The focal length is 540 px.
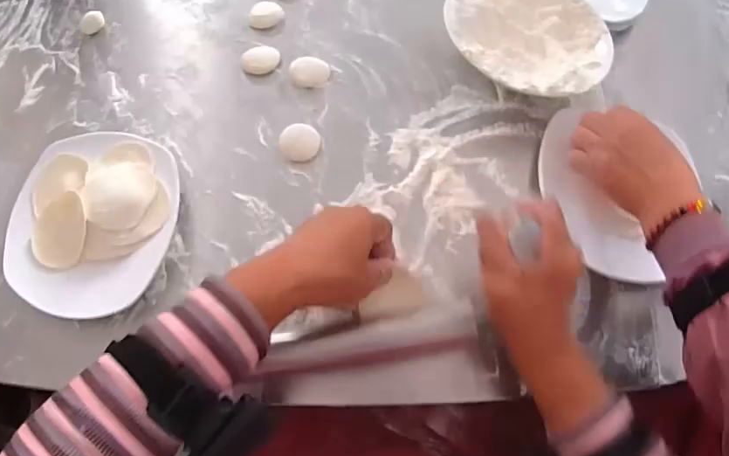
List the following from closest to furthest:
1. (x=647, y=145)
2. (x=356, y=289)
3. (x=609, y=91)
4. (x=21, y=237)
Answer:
(x=356, y=289) → (x=647, y=145) → (x=21, y=237) → (x=609, y=91)

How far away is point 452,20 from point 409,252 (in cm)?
23.4

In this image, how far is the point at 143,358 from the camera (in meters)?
0.278

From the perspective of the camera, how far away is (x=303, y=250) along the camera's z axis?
332 mm

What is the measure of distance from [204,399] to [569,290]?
241mm

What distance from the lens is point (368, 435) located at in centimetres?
47.8

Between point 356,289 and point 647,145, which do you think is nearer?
point 356,289

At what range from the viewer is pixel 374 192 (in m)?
0.475

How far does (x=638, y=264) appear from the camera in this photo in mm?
434

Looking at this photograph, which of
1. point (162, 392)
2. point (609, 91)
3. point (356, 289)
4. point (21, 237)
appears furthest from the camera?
point (609, 91)

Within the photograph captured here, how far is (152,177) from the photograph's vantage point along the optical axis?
1.516 feet

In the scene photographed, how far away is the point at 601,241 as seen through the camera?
44.4cm

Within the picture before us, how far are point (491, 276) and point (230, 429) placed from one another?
0.194 m

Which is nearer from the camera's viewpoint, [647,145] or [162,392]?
[162,392]

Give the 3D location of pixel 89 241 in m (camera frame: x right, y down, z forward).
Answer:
(-0.247, 0.011, 0.438)

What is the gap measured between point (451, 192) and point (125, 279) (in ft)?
0.978

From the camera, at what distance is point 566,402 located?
335 mm

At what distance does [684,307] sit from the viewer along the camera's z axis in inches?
12.96

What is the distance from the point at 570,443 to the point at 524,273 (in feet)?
0.423

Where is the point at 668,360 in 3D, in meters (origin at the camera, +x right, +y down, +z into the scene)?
(0.277, 0.120, 0.423)

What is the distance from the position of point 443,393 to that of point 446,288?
114 mm

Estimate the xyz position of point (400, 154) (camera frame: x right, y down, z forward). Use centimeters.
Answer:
(3.3, -6.8, 49.0)
